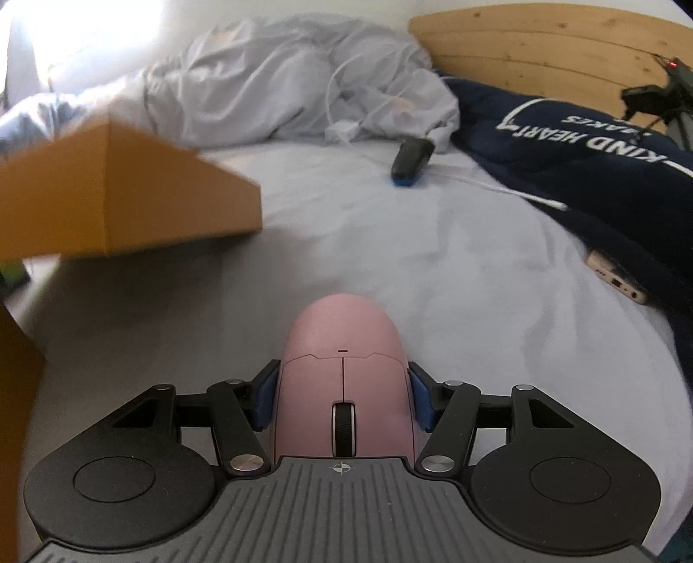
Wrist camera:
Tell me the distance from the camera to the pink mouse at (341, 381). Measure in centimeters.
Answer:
10.8
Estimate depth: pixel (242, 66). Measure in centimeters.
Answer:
60.8
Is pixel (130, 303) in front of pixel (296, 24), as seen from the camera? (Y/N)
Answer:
Y.
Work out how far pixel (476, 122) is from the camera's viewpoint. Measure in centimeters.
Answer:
53.4
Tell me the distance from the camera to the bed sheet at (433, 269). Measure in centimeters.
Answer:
24.4
